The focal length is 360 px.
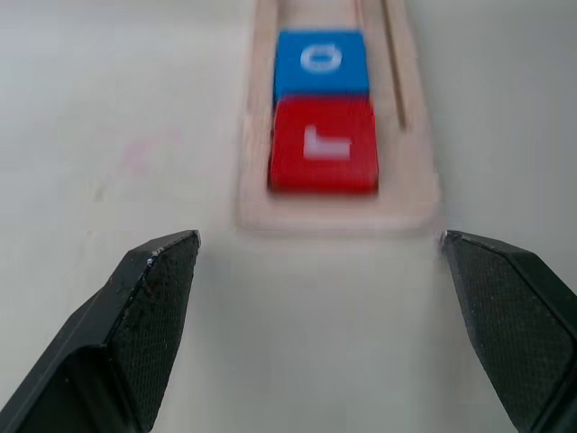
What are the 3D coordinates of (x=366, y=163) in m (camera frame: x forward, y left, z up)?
(0.098, -0.022, 0.016)

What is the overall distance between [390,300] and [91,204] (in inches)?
3.77

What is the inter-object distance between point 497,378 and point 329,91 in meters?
0.09

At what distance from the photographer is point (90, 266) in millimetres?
103

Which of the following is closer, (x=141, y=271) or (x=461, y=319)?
(x=141, y=271)

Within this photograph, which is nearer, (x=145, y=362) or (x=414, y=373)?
(x=145, y=362)

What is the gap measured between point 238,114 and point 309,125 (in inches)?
1.18

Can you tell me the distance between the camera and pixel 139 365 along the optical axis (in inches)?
2.58

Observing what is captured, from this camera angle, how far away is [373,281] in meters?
0.10

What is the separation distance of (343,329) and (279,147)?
0.175 ft

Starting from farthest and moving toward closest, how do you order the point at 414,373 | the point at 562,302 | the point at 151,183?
1. the point at 151,183
2. the point at 414,373
3. the point at 562,302

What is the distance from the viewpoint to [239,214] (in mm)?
105

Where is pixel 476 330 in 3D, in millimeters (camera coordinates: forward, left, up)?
(82, -44, -26)

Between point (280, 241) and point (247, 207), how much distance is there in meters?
0.01

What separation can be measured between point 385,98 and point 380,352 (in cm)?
7.8

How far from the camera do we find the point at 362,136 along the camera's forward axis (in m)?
0.10

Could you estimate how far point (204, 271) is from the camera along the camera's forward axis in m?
0.10

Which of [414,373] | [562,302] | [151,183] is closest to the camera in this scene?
[562,302]

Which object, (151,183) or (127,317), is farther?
(151,183)

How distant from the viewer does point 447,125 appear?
113 millimetres

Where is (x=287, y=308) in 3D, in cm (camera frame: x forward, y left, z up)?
(9.5, 0.0, -2.4)

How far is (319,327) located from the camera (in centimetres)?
9.3

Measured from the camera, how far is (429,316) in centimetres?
9.6
